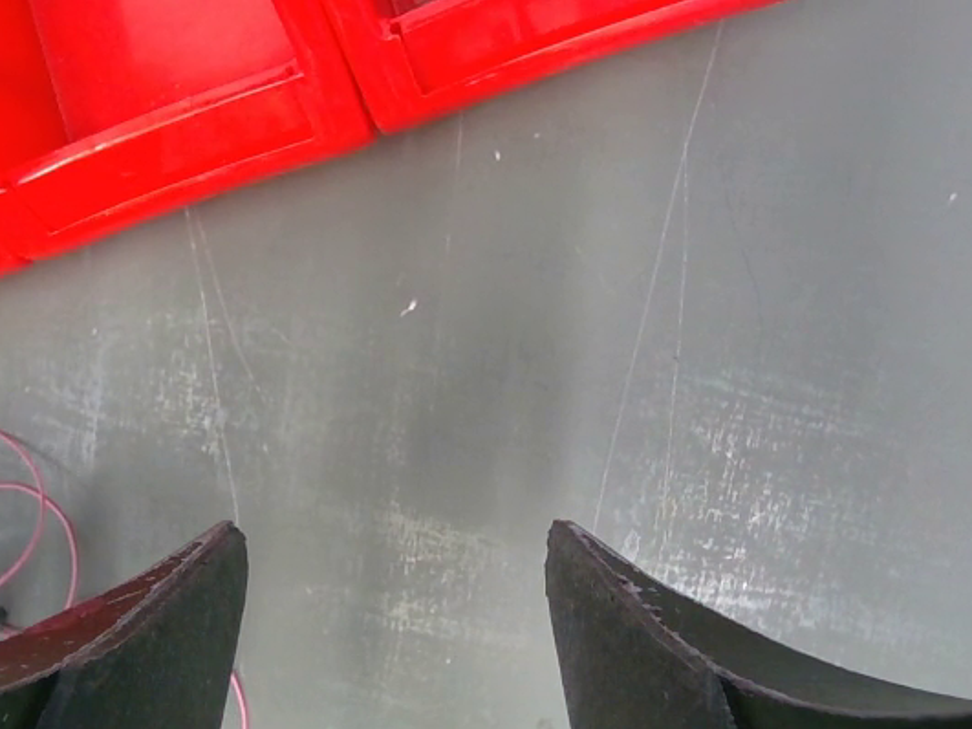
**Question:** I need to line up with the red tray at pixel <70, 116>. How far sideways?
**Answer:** left 116 millimeters

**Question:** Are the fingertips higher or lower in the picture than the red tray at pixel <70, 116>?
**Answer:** lower

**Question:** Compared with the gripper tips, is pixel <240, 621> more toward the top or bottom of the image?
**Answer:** bottom

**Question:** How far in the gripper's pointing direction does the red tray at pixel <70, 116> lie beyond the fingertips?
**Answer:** 166 millimeters

